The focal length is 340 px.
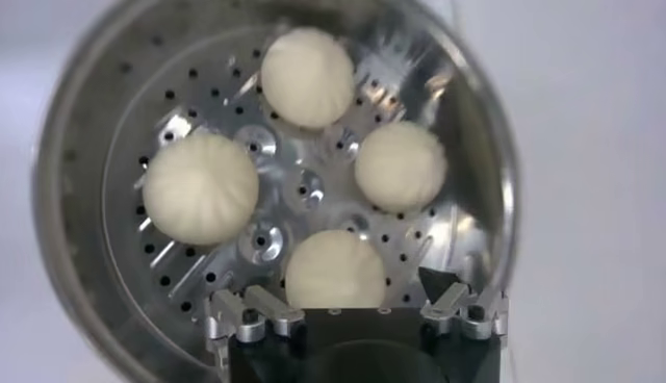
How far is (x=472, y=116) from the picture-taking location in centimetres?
27.4

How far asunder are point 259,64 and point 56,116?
144 mm

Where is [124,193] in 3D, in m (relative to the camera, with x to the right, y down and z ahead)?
(-0.147, -0.003, 0.237)

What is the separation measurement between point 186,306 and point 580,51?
49.1cm

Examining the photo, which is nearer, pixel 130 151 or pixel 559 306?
pixel 130 151

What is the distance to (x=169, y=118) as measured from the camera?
0.836 feet

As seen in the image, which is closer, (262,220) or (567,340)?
(262,220)

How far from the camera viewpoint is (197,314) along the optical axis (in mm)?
240

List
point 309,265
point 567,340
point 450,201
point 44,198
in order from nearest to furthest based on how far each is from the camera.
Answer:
1. point 44,198
2. point 309,265
3. point 450,201
4. point 567,340

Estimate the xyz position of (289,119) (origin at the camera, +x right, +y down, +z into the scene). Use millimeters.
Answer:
(-34, -58, 253)

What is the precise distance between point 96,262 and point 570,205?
1.440ft

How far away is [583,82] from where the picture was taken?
0.395 meters

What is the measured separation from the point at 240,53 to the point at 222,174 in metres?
0.115

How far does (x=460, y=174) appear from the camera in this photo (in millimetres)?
288

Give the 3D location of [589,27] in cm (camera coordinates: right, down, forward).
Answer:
(29.6, -19.9, 39.6)

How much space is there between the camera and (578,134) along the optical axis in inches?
15.16

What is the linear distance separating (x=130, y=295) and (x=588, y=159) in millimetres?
461

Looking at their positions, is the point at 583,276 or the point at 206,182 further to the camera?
the point at 583,276

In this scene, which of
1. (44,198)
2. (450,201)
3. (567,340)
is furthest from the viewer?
(567,340)

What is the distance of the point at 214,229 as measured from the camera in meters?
0.221

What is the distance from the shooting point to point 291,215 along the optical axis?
263 mm

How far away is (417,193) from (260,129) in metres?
0.130

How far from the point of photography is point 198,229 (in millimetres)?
218
